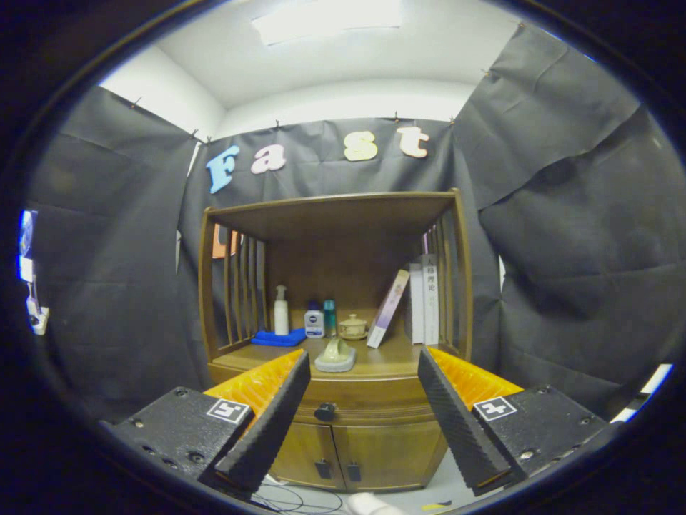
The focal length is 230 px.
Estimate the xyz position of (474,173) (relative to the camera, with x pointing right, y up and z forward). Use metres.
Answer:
(0.736, 0.558, 1.069)

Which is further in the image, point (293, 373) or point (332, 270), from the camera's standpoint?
point (332, 270)

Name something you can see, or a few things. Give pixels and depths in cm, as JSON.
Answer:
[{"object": "folded blue cloth", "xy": [278, 338], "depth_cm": 61.0}, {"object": "teal bottle", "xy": [329, 317], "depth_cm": 71.5}]

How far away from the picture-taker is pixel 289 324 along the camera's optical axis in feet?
2.48

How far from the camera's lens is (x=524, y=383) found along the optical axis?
578 mm

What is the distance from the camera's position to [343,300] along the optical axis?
751mm

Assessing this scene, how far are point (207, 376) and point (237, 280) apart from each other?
108.7cm

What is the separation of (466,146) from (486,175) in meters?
0.33

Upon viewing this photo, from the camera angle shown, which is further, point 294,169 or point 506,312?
point 294,169

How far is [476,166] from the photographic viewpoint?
1.04m

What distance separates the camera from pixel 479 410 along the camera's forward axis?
0.181 feet

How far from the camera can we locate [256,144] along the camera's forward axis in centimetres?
136.0

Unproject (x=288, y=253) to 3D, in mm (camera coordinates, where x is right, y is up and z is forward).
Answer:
(-192, 16, 793)

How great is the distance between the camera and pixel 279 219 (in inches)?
21.63

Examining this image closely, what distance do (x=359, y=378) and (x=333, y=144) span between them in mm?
1443

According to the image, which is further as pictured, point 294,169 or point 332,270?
point 294,169

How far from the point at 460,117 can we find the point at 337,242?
1.30 meters

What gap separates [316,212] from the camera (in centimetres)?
51.4
